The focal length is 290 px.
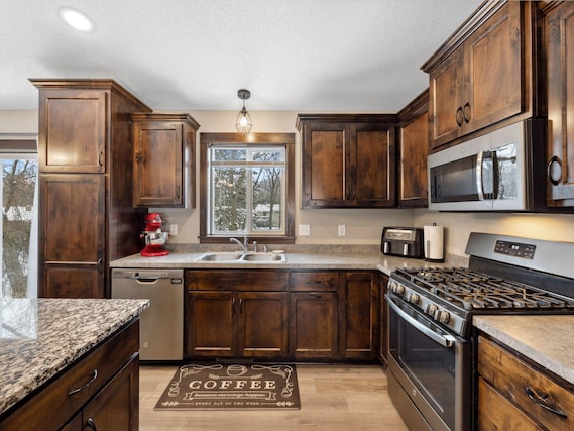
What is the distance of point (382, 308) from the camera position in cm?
247

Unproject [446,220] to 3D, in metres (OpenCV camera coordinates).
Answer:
(1.40, 0.04, 2.59)

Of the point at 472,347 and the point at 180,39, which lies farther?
the point at 180,39

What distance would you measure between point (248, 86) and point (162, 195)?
131 centimetres

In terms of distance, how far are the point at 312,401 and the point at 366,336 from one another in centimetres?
72

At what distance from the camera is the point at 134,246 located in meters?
2.87

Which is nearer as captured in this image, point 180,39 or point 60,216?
point 180,39

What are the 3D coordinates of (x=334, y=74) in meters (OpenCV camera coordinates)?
(0.39, -1.17, 2.43)

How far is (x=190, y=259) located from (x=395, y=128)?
230 cm

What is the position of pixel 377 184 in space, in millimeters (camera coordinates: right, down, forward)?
(877, -302, 2834)

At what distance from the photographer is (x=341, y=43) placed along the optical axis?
79.9 inches

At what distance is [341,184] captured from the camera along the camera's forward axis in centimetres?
284

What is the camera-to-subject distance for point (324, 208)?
288cm

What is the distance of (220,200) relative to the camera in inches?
130

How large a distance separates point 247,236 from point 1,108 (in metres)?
3.03

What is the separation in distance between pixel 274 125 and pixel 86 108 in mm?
1723

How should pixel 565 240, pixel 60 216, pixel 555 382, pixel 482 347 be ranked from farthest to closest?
pixel 60 216
pixel 565 240
pixel 482 347
pixel 555 382

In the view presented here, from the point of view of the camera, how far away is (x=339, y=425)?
1.89m

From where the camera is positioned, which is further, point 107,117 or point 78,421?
point 107,117

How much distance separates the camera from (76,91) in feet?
7.90

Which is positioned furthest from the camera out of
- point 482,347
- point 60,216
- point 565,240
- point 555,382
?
point 60,216

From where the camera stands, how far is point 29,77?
2.55 m

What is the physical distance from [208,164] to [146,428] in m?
2.35
